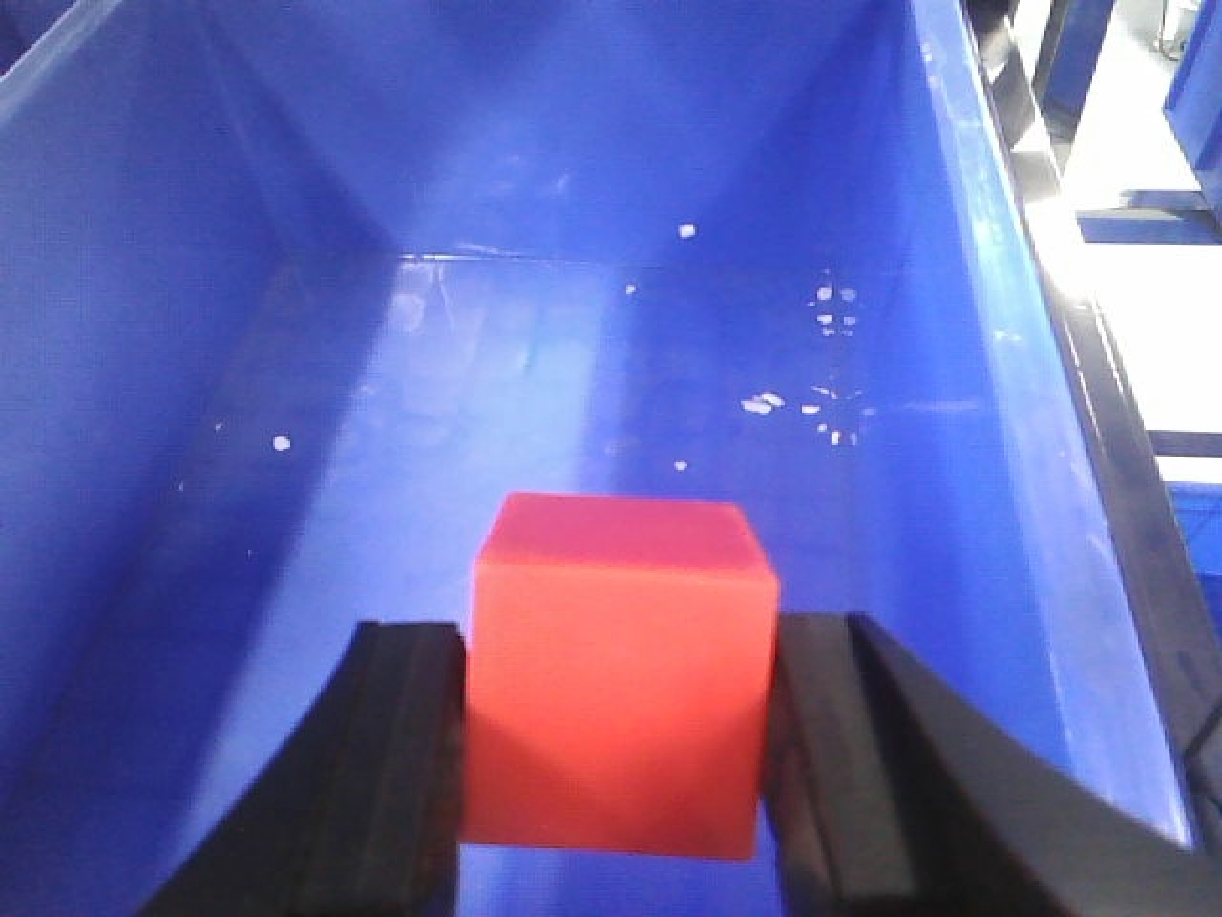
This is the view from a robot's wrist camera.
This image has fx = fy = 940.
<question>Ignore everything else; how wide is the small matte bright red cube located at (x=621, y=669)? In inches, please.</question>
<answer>Around 1.3 inches, I'd say.</answer>
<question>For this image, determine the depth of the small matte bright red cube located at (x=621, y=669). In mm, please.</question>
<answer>104 millimetres or so.</answer>
